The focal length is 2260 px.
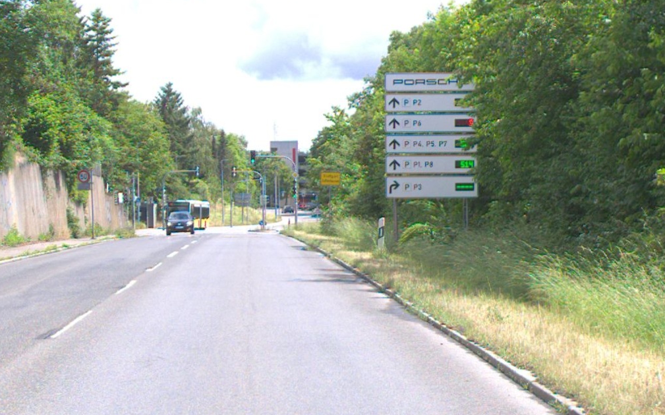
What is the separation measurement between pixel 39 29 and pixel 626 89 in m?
43.8

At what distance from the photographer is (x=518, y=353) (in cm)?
2068

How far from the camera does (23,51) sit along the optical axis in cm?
7593

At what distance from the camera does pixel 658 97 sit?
34.9 meters

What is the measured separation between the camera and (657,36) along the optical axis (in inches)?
1311

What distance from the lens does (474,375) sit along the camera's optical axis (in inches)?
769

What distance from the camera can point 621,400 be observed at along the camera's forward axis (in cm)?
1576

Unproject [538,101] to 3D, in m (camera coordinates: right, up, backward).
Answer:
(4.01, 2.06, -44.02)

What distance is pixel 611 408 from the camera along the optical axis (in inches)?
604

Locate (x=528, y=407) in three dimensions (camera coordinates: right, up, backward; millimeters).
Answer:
(1455, -1477, -16829)

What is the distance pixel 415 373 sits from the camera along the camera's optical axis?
776 inches

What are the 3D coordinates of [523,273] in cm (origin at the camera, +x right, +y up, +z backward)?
(305, -105, -3618)

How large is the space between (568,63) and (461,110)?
739 inches

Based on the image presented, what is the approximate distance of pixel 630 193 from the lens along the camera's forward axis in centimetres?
3745
